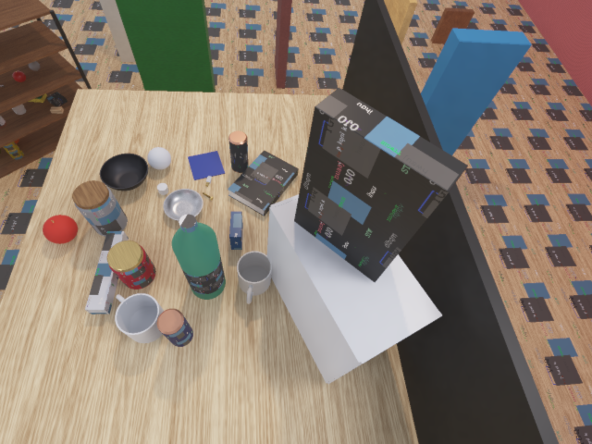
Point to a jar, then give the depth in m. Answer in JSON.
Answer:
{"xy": [131, 265], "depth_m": 0.766}

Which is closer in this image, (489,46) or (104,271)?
(104,271)

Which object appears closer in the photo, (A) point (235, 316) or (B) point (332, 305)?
(B) point (332, 305)

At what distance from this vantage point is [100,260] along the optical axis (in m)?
0.850

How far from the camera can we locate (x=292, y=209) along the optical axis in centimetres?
67.3

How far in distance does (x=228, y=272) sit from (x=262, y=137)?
0.497 metres

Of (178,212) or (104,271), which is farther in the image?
(178,212)

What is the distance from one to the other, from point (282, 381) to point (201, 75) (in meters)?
1.974

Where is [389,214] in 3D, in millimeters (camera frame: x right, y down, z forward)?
(126, -11, 462)

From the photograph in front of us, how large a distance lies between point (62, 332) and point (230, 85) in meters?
2.321

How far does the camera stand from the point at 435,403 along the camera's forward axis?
675mm

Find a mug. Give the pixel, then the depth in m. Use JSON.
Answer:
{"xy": [139, 317], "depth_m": 0.822}

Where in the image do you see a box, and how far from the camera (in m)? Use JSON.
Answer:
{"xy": [104, 278], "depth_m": 0.828}

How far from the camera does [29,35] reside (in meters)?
1.899

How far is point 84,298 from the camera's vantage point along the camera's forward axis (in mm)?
837

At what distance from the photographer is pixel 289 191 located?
1062 mm

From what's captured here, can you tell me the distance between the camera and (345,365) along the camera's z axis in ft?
1.995

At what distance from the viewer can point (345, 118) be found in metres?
0.417

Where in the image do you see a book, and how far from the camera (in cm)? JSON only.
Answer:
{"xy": [263, 182], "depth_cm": 103.0}

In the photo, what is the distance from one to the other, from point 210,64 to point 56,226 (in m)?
1.616

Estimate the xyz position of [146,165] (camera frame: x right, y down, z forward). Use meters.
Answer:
(-0.436, -0.166, 1.004)
